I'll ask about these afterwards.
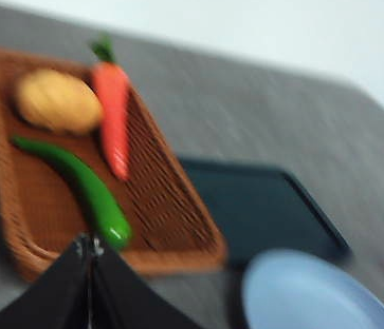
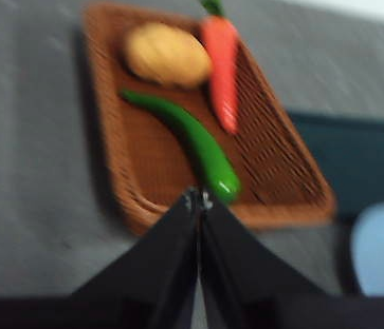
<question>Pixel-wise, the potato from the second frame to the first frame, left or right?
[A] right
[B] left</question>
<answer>B</answer>
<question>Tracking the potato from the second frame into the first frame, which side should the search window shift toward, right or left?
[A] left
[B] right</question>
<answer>A</answer>
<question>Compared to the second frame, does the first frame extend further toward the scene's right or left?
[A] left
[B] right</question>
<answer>B</answer>
